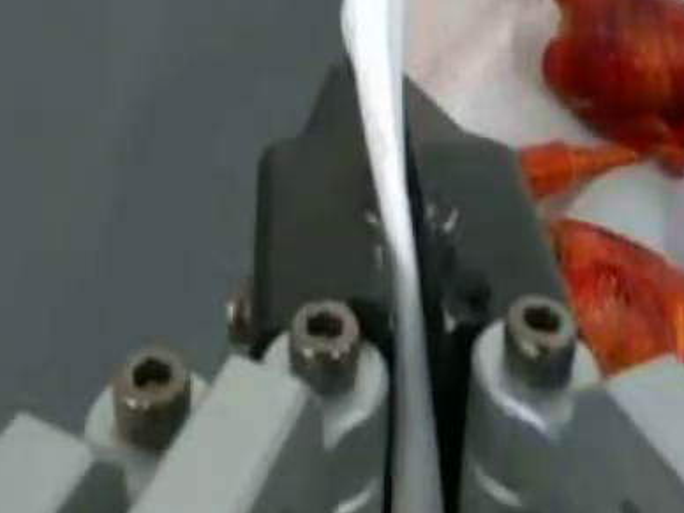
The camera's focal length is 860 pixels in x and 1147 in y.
[request] closer to camera: pixel (x=221, y=108) or pixel (x=312, y=431)?
[reply] pixel (x=312, y=431)
[request] closer to camera: pixel (x=268, y=503) or pixel (x=554, y=111)?
[reply] pixel (x=268, y=503)
[request] If I'm looking through this camera, how far away is pixel (x=510, y=327)? Use cm.
[reply] 9.7 cm
[request] From pixel (x=554, y=111), how far is pixel (x=510, y=327)? Use cm.
[reply] 12.6 cm
[request] Next, the distance between pixel (x=312, y=431) and pixel (x=268, y=503). Use cm.
[reply] 1.0 cm
[request] Work out how far pixel (x=314, y=312) is from the camera's viewpoint. Use cm.
[reply] 9.9 cm
[request] Work out how far pixel (x=577, y=367) is from the camera's viewpoint. Use cm.
[reply] 9.8 cm
